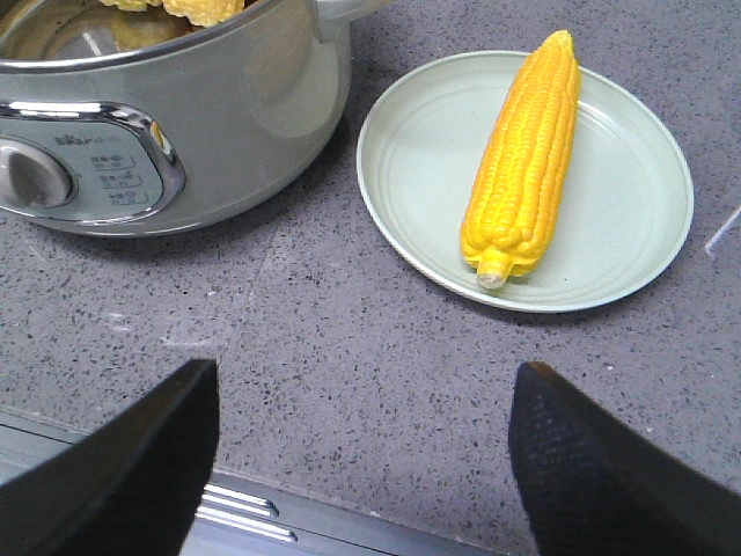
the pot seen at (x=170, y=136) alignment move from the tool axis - left by 3.5 in, up by 1.2 in
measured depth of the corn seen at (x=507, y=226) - 11.6 in
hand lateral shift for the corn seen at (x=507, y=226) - right by 2.8 in
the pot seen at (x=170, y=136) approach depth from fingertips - 6.3 in
